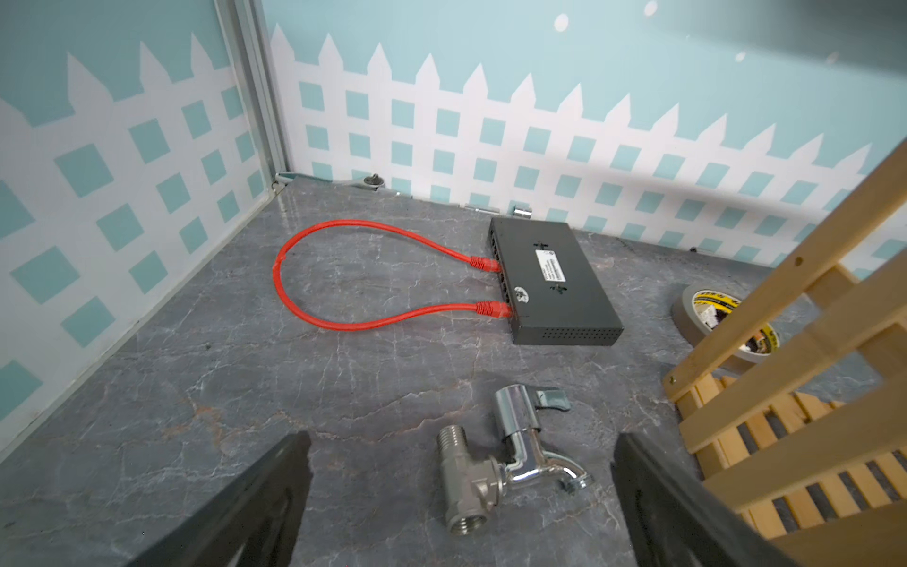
**Question:** Is the tape roll beyond where the jaws end up after a 350 mm advance along their pointing direction?
**Answer:** No

**Question:** Operator question: is the tape roll to the gripper's left in this view?
**Answer:** No

